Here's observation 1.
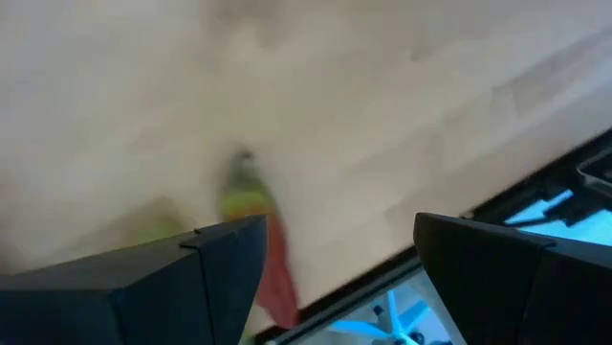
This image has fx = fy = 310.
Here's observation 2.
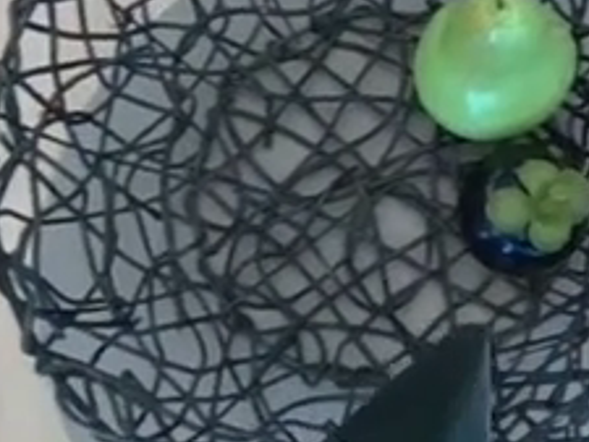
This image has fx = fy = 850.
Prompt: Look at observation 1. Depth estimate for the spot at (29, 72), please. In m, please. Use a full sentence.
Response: The spot at (29, 72) lies at roughly 0.157 metres from the camera.

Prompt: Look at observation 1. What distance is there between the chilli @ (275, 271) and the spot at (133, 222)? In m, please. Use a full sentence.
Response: Taking depth into account, the chilli @ (275, 271) and the spot at (133, 222) are 0.102 metres apart.

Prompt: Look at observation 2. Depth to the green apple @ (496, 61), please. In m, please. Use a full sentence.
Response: The depth of the green apple @ (496, 61) is 0.370 metres.

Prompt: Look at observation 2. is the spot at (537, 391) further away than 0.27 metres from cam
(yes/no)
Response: Yes.

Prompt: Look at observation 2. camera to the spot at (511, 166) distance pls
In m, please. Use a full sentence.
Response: Relative to the camera, the spot at (511, 166) sits at a depth of 0.396 metres.

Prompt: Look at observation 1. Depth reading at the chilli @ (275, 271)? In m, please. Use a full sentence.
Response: Relative to the camera, the chilli @ (275, 271) sits at a depth of 0.228 metres.

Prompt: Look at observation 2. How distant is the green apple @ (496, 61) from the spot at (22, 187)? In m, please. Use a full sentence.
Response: The segment joining the spot at (22, 187) and the green apple @ (496, 61) has a length of 0.265 metres.

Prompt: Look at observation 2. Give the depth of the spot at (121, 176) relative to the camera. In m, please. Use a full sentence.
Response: The spot at (121, 176) has a depth from the camera of 0.471 metres.

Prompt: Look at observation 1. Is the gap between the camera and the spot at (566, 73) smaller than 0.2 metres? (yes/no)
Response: No.

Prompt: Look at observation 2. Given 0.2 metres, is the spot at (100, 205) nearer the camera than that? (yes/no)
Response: No.

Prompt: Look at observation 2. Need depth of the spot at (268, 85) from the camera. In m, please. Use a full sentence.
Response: The depth of the spot at (268, 85) is 0.483 metres.

